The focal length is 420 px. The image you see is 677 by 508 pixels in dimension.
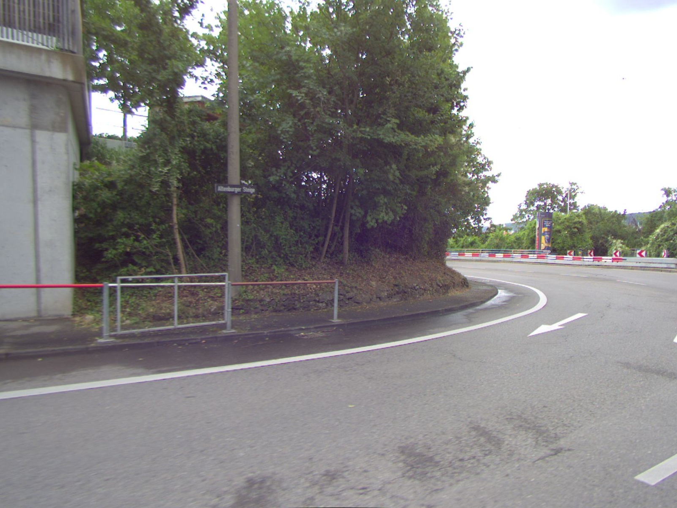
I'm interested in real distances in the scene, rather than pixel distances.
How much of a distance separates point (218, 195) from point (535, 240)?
3846cm

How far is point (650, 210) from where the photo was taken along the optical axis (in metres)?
48.6

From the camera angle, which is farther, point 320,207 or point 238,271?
point 320,207

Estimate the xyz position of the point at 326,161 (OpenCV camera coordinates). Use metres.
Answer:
(-0.31, -2.40, 11.26)

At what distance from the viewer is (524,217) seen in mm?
51844

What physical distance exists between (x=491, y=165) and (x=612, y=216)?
42706 mm

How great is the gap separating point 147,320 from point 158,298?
0.75 m

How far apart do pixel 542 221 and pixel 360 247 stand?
33.5 m

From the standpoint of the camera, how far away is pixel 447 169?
17264mm

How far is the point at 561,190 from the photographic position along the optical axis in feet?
180

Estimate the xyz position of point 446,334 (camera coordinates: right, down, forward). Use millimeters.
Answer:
(2160, 1545, 8340)

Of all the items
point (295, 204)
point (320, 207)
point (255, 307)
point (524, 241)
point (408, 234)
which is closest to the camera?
point (255, 307)

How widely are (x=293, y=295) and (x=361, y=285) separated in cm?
273

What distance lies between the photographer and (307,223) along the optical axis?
43.3ft

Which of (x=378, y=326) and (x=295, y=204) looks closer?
(x=378, y=326)

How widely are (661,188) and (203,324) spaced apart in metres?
58.2

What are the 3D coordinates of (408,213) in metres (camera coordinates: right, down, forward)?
(2.90, -1.58, 17.09)

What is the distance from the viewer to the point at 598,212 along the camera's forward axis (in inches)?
2031

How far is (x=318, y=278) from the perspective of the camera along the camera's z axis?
11483 millimetres

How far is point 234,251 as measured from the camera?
11.1 m

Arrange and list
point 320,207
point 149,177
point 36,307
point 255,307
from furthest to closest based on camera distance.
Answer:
1. point 320,207
2. point 149,177
3. point 255,307
4. point 36,307

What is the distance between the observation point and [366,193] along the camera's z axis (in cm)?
1200

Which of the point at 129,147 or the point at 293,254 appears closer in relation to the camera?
the point at 129,147
